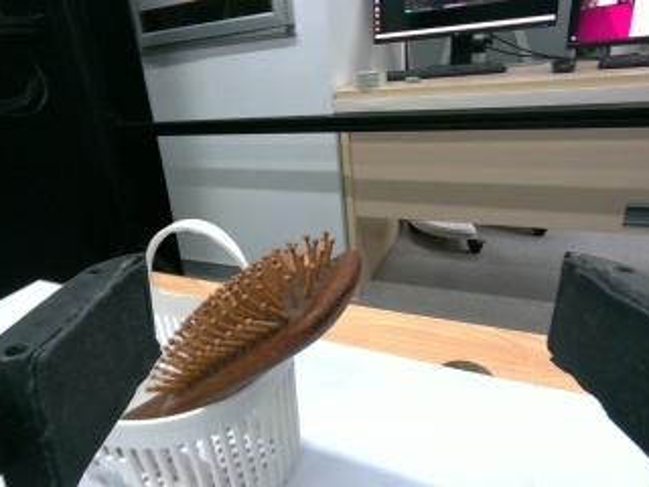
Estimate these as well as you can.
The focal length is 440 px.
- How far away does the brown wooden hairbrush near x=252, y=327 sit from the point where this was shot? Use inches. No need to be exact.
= 7
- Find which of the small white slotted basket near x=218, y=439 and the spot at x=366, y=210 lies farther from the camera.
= spot at x=366, y=210
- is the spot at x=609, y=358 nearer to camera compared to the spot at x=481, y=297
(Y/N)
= Y
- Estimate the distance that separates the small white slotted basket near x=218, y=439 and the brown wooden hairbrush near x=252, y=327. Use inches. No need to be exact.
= 3
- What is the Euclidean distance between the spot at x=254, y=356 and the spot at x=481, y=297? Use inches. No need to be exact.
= 60
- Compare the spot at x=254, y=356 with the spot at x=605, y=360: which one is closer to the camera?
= spot at x=605, y=360
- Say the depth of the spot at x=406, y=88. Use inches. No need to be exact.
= 50
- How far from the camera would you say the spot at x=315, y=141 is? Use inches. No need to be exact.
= 57
